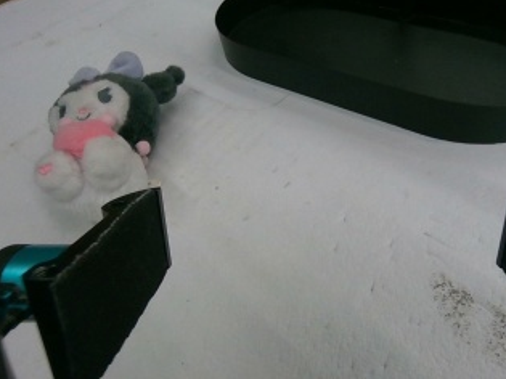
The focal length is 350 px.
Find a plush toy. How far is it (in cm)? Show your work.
Location: (105, 111)
Opposite edges: (48, 113), (152, 149)
Span in pixels = √((152 − 48)² + (149 − 113)²) = 110 px
True span ≈ 6.4 cm
Distance from the camera = focal length × true span / span in pixels = 350 × 6.4 / 110 = 20.4 cm
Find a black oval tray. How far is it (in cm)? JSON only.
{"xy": [465, 66], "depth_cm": 27.3}
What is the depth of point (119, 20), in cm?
40.0
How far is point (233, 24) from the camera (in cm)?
34.4
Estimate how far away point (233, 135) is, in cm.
24.9
